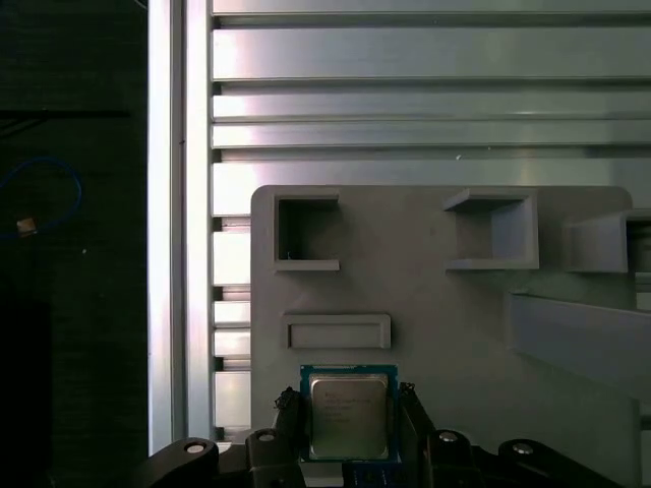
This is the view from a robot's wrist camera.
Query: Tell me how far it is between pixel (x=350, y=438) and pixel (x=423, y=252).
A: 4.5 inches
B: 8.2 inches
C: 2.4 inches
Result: A
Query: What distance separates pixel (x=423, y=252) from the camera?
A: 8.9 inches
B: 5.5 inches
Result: A
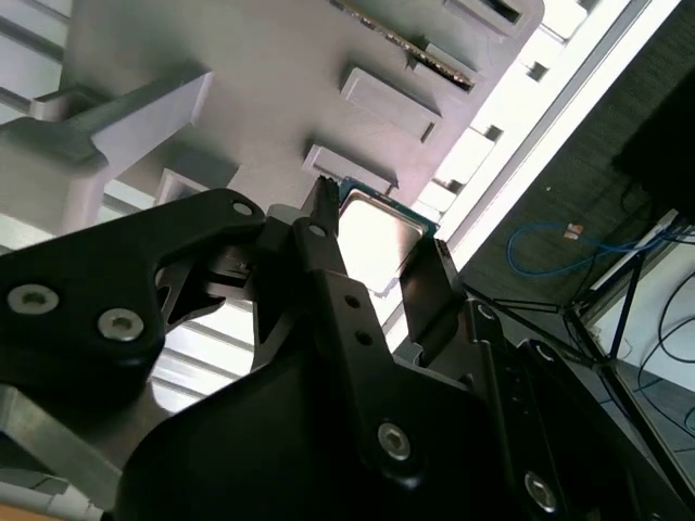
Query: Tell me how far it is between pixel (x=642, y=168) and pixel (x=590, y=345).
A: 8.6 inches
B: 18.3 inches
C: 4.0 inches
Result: B
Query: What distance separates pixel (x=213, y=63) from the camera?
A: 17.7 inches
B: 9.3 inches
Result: B
